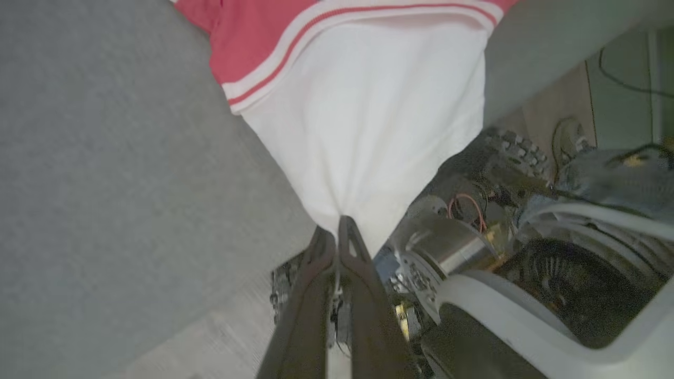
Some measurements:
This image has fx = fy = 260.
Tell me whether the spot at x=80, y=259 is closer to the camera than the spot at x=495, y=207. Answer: yes
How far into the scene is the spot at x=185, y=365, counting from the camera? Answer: 55.0cm
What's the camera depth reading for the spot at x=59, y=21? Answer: 12.6cm
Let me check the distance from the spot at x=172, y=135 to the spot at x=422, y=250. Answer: 37.7cm
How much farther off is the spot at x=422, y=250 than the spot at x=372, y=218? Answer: 31.1cm
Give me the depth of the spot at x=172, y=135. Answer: 16.0cm
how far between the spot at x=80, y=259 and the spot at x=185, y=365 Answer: 53.0cm
